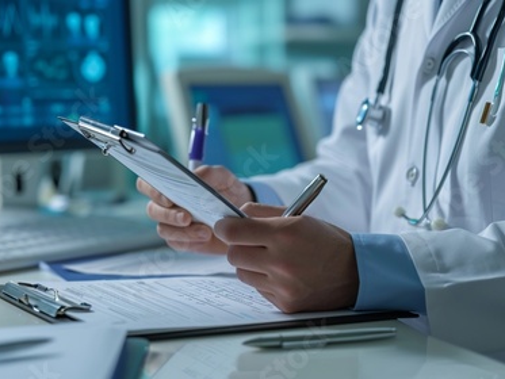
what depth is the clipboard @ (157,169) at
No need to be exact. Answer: 0.93 m
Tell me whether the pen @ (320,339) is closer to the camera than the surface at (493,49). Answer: yes
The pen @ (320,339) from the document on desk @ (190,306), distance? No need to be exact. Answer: 0.14 m
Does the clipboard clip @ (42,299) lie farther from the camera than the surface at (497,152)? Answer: no
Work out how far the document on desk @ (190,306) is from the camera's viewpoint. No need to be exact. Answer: 0.98 m
